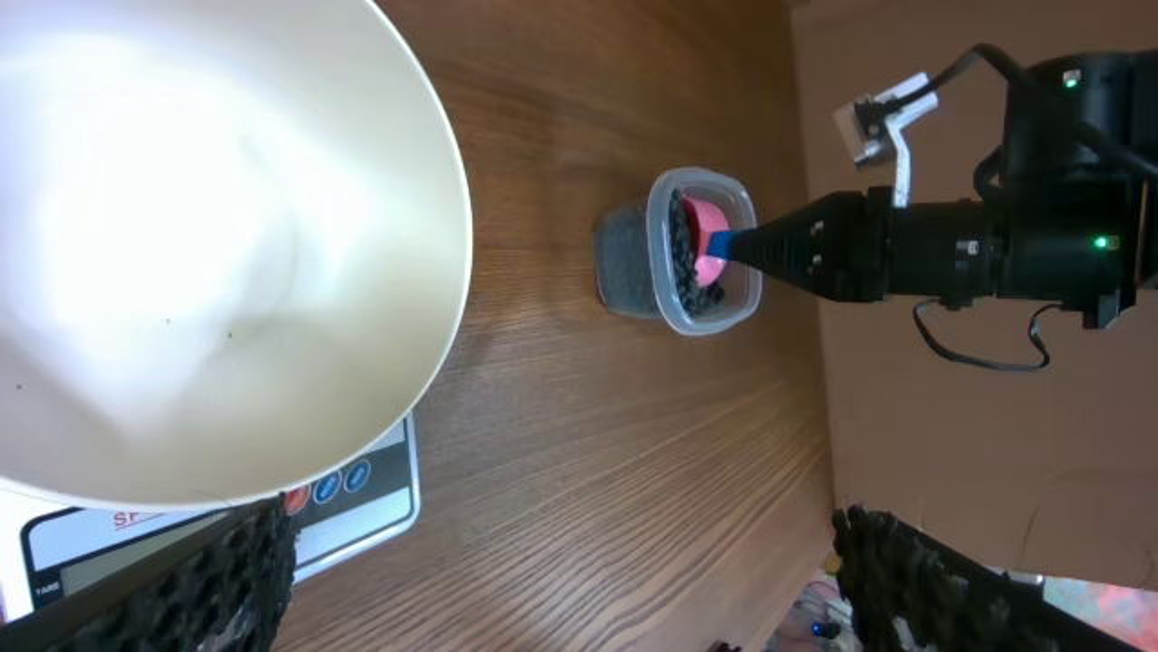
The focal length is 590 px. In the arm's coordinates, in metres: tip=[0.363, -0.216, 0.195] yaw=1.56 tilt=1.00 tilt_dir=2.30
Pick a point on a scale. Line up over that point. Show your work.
Scale: at (66, 544)
Going straight down, the gripper lands at: (280, 478)
Gap right in the image ~ -0.034 m
Gap up in the image ~ -0.024 m
Image right, in the arm's axes = (cos(yaw), sin(yaw)) = (cos(1.56), sin(1.56)) = (0.011, 1.000)
Image up, in the arm's axes = (-sin(yaw), cos(yaw)) = (-1.000, 0.011)
Move = gap right * image right + gap up * image up = -0.034 * (0.011, 1.000) + (-0.024) * (-1.000, 0.011) = (0.024, -0.034) m
Goal = tip + move = (0.363, -0.216) + (0.024, -0.034) = (0.387, -0.250) m
Length of the move = sqrt(0.024**2 + (-0.034)**2) = 0.042 m
Already lined up (within 0.02 m)? 0.042 >= 0.02, so no
